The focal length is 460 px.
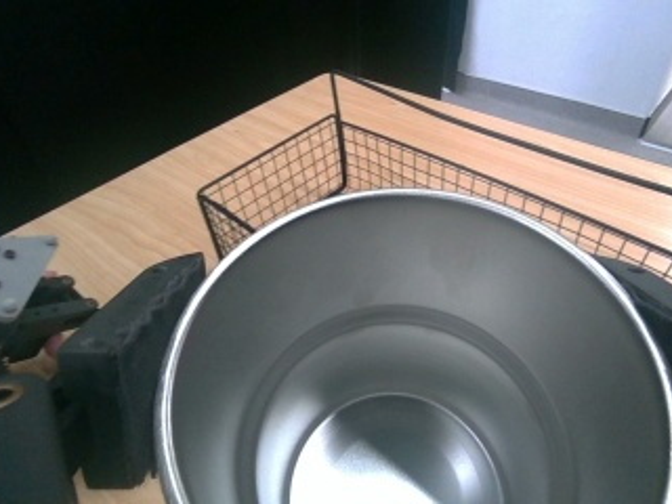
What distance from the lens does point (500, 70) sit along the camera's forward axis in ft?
6.44

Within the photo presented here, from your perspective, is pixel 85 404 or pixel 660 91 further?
pixel 660 91

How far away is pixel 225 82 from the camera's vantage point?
1362 mm

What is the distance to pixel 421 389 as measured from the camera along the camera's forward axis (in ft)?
0.33

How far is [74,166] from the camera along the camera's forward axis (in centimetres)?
114.9

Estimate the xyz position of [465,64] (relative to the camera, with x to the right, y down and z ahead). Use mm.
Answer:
(590, -858, 2057)

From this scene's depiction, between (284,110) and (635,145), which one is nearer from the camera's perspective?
(284,110)

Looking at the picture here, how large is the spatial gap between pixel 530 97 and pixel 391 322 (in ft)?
6.92

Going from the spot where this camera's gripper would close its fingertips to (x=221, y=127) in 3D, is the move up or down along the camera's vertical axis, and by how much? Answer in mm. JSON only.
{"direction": "up", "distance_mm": 164}

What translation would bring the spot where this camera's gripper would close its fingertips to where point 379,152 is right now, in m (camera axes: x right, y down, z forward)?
(0.035, -0.115, 0.384)

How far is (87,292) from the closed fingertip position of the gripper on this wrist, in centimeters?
34.5

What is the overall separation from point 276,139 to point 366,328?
47.3 cm

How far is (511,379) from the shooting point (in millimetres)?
89

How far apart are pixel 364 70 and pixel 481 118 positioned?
115.5 cm

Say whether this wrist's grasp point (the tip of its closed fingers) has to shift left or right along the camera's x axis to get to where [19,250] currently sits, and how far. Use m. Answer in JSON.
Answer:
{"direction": "left", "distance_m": 0.172}

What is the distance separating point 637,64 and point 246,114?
165.3 centimetres

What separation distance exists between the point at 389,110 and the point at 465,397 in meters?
0.53

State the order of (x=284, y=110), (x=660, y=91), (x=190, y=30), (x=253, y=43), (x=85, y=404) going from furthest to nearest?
(x=660, y=91), (x=253, y=43), (x=190, y=30), (x=284, y=110), (x=85, y=404)

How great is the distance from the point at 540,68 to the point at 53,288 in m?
2.01

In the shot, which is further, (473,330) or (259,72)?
(259,72)

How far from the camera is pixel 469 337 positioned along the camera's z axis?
9.3 centimetres

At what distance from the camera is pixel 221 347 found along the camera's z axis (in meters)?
0.08

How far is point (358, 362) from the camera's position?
9.9cm

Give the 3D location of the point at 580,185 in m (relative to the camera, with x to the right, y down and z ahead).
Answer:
(0.234, -0.063, 0.427)

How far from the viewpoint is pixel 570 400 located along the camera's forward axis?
7.8cm

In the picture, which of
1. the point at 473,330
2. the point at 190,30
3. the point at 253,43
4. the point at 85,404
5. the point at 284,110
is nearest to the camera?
the point at 85,404

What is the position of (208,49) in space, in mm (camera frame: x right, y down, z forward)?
(-353, -565, 1277)
